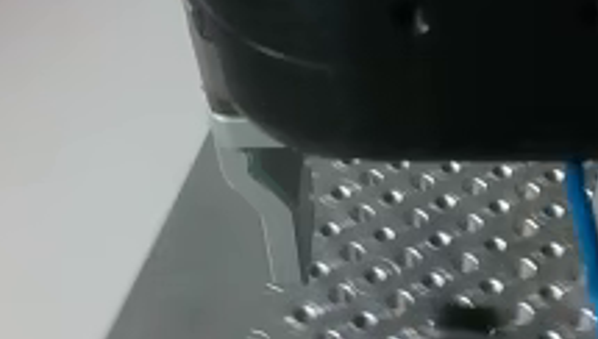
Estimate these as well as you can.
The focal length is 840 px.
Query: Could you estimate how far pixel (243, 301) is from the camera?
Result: approx. 28.6 cm
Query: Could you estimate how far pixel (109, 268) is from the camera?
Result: approx. 131.2 cm
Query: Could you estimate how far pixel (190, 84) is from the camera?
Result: approx. 160.3 cm
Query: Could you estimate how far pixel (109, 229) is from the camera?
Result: approx. 137.2 cm
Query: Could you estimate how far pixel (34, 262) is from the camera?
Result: approx. 133.2 cm
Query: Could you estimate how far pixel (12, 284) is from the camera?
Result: approx. 130.4 cm
